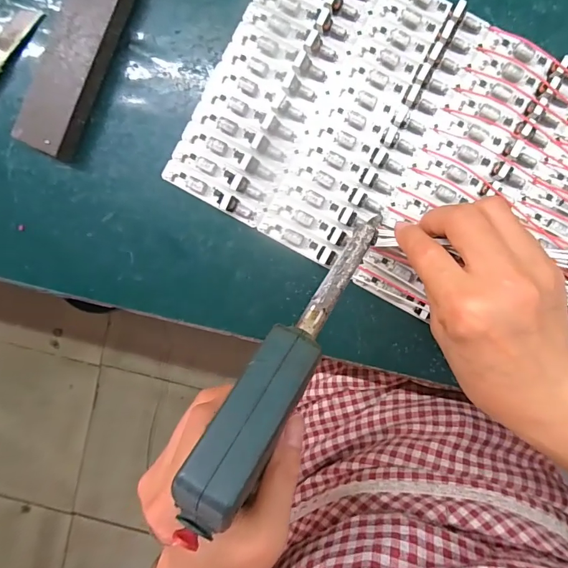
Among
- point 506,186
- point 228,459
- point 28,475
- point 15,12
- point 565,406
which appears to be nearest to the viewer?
point 228,459

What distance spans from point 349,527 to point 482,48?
0.314 meters

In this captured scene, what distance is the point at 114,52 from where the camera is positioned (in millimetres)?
282

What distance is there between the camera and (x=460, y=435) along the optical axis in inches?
12.33

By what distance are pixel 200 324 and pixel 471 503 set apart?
23.5cm

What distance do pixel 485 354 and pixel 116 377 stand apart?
1086 mm

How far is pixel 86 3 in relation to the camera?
26.9 centimetres

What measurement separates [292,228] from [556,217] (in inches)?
6.90

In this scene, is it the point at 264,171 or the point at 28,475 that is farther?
the point at 28,475

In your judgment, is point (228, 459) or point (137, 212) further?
point (137, 212)

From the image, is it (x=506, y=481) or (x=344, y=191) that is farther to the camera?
(x=506, y=481)

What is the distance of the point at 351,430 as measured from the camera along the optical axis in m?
0.354

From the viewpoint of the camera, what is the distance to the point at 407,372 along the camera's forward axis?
0.279 m

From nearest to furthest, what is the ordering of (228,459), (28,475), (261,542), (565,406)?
(228,459), (565,406), (261,542), (28,475)

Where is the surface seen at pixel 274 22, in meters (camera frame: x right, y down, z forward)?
(-0.005, -0.173, 0.262)

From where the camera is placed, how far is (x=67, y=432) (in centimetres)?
122.9

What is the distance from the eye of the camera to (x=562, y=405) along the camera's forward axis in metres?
0.196

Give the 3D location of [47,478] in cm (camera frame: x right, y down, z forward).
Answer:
(-62.9, 52.2, 125.7)

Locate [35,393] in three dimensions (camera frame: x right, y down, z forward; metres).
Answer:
(-0.643, 0.283, 1.209)

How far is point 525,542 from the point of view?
0.270 meters

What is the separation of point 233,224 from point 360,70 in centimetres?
13.5

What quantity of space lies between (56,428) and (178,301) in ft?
3.716

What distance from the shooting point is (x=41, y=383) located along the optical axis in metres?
1.194
